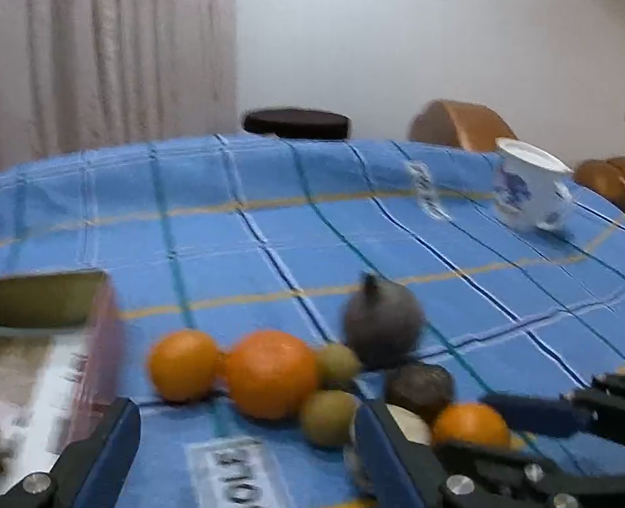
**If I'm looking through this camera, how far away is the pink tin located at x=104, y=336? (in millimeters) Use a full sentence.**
The distance from the camera to the pink tin located at x=104, y=336 is 174mm.

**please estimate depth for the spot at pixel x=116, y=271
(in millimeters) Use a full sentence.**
Along the camera's viewing axis, the spot at pixel x=116, y=271 is 287mm out.

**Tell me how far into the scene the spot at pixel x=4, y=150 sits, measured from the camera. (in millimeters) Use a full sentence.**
The spot at pixel x=4, y=150 lies at roughly 920mm from the camera.

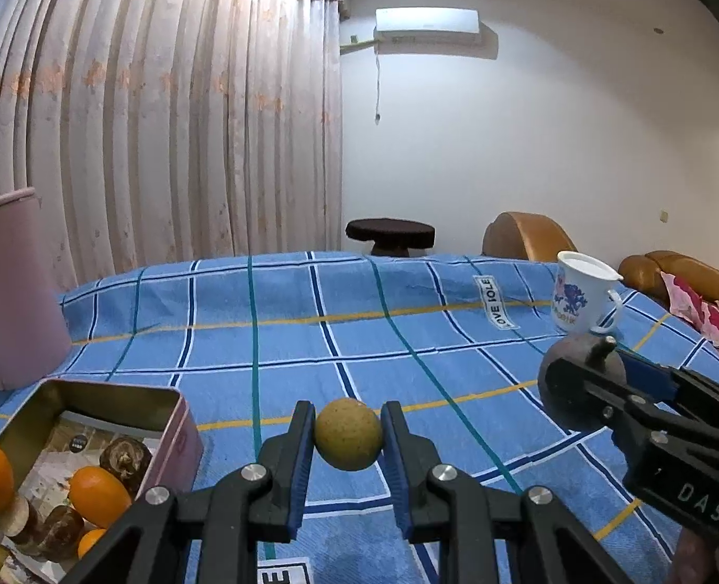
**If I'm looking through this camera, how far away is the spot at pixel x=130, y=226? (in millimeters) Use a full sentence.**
The distance from the camera to the spot at pixel x=130, y=226 is 929mm.

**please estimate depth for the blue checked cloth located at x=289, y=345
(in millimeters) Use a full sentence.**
Along the camera's viewing axis, the blue checked cloth located at x=289, y=345 is 321mm out.

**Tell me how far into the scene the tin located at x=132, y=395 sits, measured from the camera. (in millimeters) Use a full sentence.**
The tin located at x=132, y=395 lies at roughly 174mm from the camera.

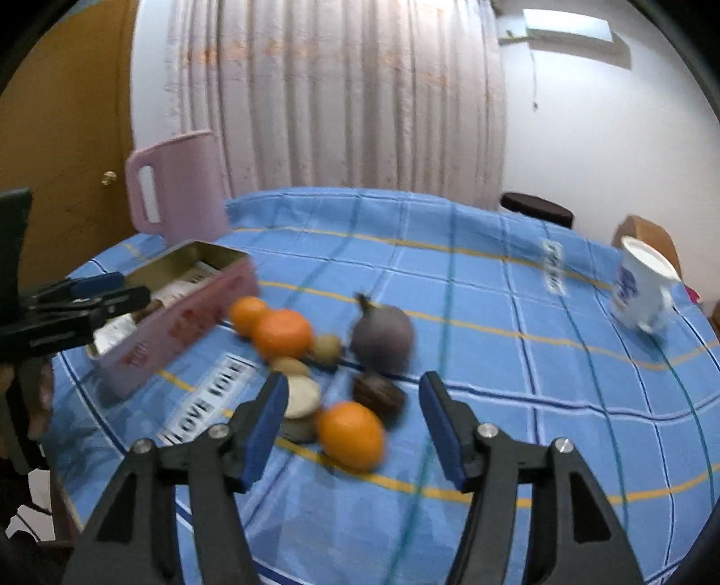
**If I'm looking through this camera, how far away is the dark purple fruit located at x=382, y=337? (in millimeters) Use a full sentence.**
The distance from the camera to the dark purple fruit located at x=382, y=337 is 181mm.

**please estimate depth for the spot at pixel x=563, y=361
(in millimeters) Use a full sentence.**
Along the camera's viewing axis, the spot at pixel x=563, y=361 is 189mm out.

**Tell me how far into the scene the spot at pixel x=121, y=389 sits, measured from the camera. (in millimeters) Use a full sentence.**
The spot at pixel x=121, y=389 lies at roughly 162mm from the camera.

